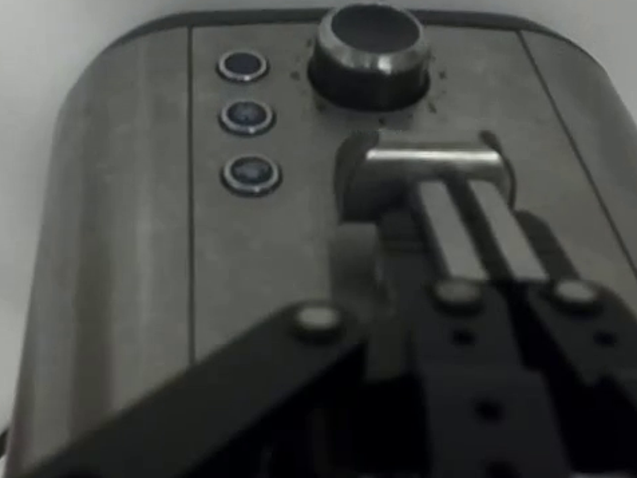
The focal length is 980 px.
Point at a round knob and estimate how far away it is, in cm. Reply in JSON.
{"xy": [370, 55], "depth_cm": 19.9}
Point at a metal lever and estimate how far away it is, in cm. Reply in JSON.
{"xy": [430, 158], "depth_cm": 17.4}
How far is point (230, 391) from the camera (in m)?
0.106
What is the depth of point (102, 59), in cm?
22.6
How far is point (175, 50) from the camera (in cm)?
21.9
